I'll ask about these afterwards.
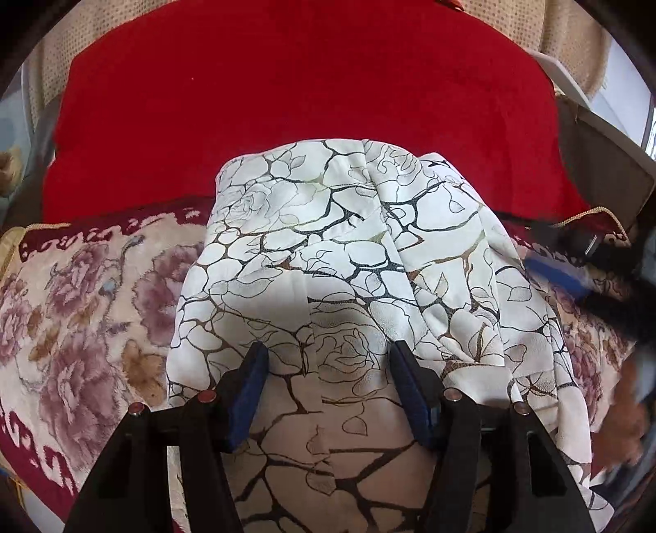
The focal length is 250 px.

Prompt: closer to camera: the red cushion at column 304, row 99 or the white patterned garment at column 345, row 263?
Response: the white patterned garment

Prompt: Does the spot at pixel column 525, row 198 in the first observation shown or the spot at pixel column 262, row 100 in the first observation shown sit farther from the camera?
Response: the spot at pixel column 525, row 198 in the first observation shown

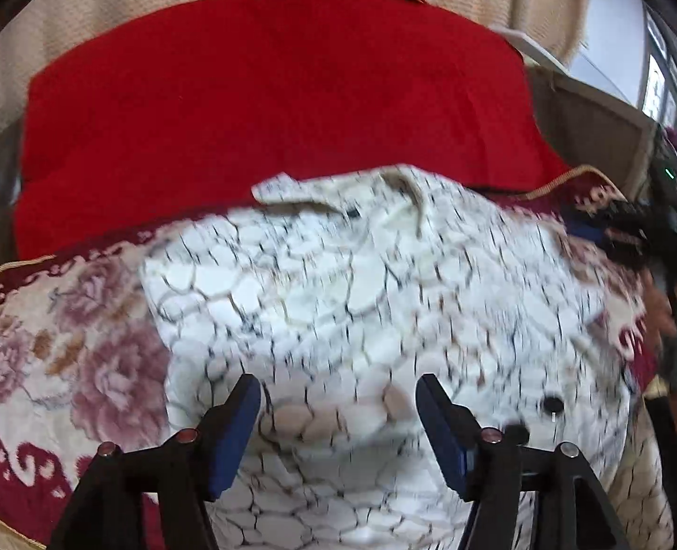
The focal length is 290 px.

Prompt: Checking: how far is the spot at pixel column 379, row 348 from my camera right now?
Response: roughly 21.2 cm

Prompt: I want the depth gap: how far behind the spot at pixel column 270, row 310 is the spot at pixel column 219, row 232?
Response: roughly 4.6 cm

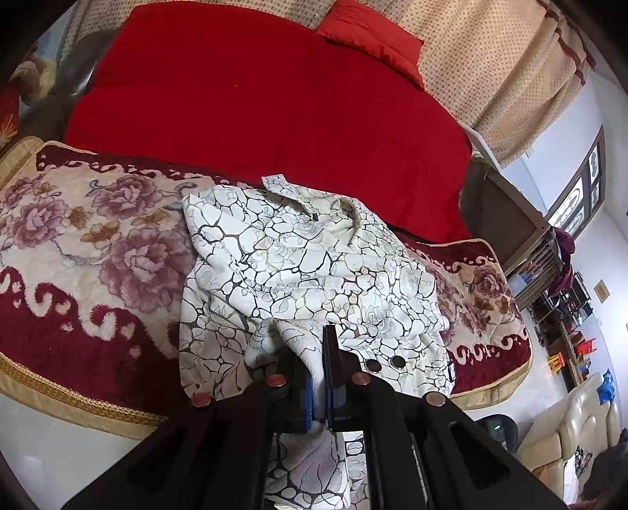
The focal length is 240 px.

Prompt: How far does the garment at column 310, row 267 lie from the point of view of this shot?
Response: roughly 35.6 cm

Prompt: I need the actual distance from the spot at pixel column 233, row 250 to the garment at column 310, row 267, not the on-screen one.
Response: roughly 11.6 cm

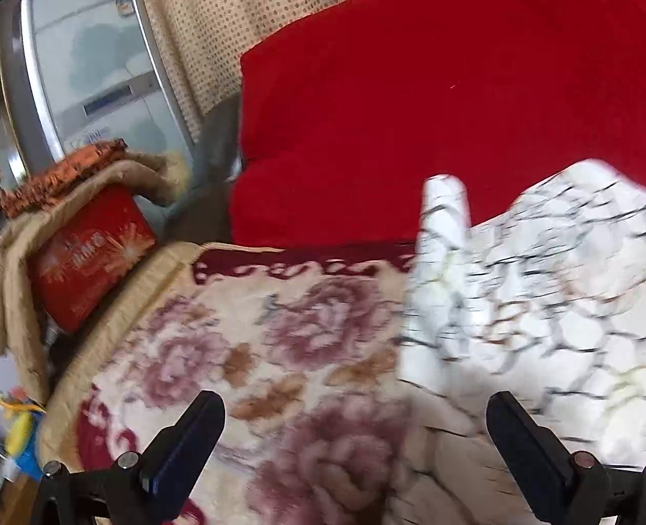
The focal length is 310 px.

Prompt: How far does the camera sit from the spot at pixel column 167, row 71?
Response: roughly 88.3 cm

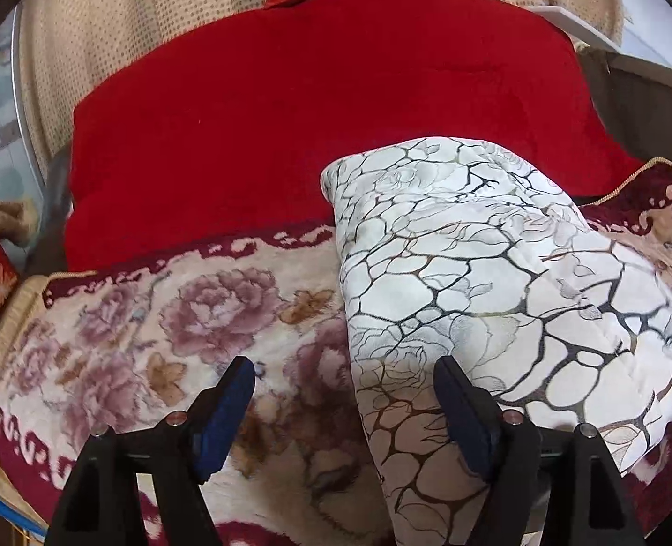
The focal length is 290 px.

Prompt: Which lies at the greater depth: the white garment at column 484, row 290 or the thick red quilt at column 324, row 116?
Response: the thick red quilt

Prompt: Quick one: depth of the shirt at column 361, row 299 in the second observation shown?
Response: roughly 24.8 cm

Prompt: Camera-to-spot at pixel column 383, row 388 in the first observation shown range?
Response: roughly 10.8 cm

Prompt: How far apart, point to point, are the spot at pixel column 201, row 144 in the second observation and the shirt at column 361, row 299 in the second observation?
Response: roughly 39.2 cm

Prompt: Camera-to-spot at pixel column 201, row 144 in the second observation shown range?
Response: roughly 41.8 cm

